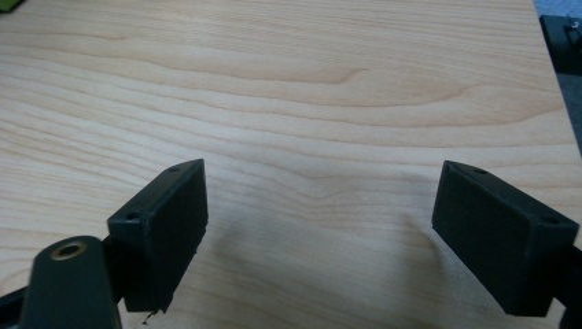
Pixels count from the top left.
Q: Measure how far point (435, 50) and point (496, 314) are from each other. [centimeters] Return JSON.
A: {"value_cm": 12.5}
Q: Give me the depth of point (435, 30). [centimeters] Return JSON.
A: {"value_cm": 16.4}
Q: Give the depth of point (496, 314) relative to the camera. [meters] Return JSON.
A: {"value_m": 0.093}
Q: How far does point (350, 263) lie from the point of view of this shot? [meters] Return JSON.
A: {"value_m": 0.103}
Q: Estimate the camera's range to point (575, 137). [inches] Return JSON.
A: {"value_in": 5.0}
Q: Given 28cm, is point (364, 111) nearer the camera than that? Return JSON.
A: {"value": true}
